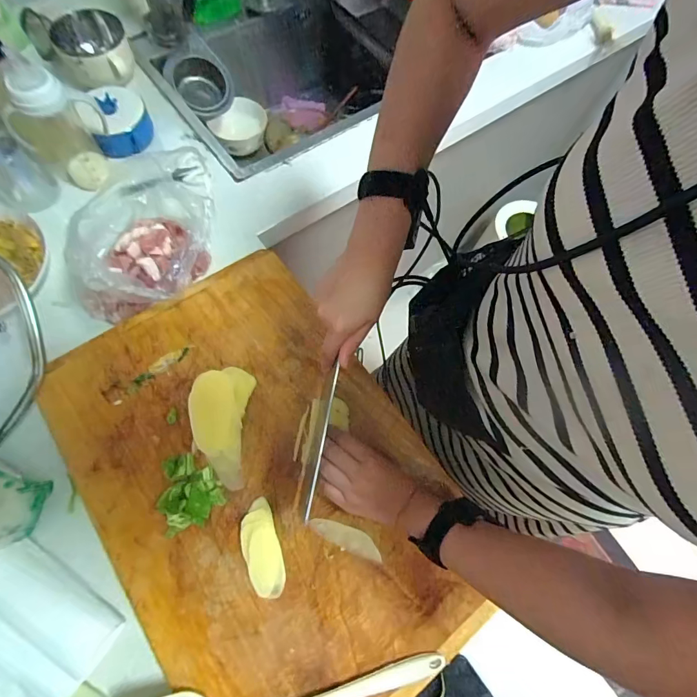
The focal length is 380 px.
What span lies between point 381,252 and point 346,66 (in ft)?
2.846

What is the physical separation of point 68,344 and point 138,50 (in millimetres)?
607

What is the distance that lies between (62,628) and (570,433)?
531 mm

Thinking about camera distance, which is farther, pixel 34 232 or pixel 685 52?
pixel 34 232

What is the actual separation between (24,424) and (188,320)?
0.781 ft

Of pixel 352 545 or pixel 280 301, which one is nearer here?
pixel 352 545

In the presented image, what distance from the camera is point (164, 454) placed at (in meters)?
0.452

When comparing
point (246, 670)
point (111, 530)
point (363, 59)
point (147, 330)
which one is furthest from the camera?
point (363, 59)

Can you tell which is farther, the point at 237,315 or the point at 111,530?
the point at 237,315

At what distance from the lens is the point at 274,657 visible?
1.285 feet

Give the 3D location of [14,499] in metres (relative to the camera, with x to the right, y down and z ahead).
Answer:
(-0.363, 0.164, 0.400)

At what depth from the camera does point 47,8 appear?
2.142ft

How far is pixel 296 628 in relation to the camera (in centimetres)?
40.1

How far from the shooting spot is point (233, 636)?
0.396 m

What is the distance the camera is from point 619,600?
22.9 centimetres

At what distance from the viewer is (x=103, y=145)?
594mm

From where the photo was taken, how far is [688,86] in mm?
162

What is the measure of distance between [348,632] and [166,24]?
0.987 metres

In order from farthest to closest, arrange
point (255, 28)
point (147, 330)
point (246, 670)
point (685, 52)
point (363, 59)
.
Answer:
point (363, 59), point (255, 28), point (147, 330), point (246, 670), point (685, 52)

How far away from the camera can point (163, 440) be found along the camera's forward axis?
45.8cm

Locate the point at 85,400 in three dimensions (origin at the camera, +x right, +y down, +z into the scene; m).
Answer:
(-0.334, 0.066, 0.471)

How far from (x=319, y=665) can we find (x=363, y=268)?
41.4cm

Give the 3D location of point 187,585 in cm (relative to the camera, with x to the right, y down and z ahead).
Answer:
(-17.9, 26.4, 41.2)
